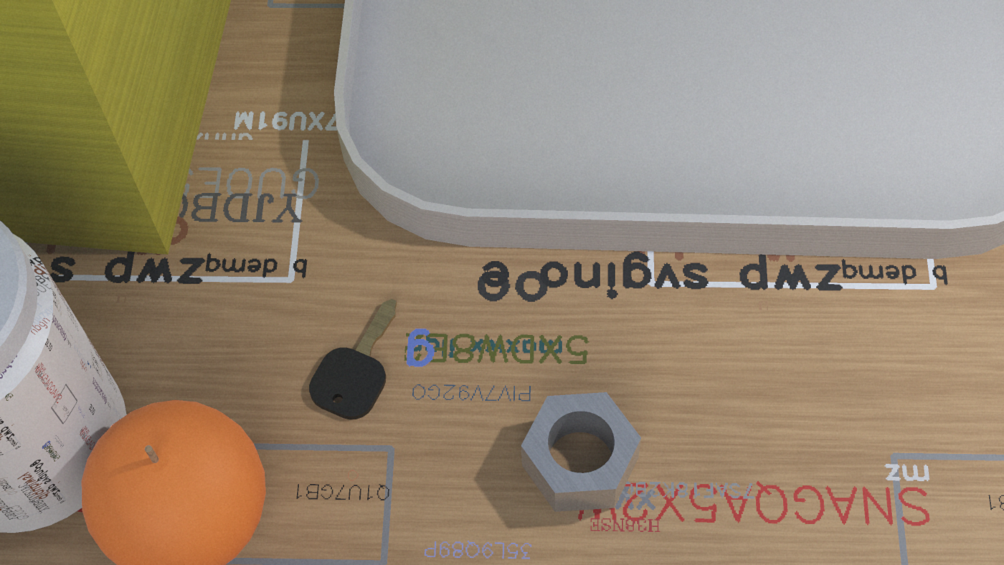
**Question:** Report the depth value at the key @ (x=353, y=372).
**Answer:** approximately 23 inches

**Question:** If I drew a straight line from the nut @ (x=591, y=421) to the point at (x=731, y=157), how long would it be?
**Answer:** approximately 5 inches

**Question:** What distance is the nut @ (x=591, y=421) from the camera at?
**Answer:** approximately 22 inches

**Question:** what is distance between the point at (x=926, y=73) and the key @ (x=353, y=372)
**Answer:** approximately 11 inches

